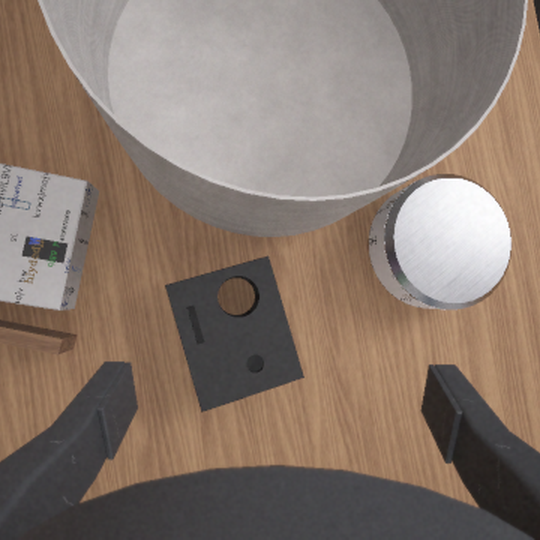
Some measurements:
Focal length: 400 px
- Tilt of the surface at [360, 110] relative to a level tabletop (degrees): 0 degrees
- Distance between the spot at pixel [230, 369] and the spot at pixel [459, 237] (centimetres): 15.9 cm
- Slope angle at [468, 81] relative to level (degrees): 90 degrees
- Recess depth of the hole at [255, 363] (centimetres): 0.5 cm
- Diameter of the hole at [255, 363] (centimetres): 1.0 cm
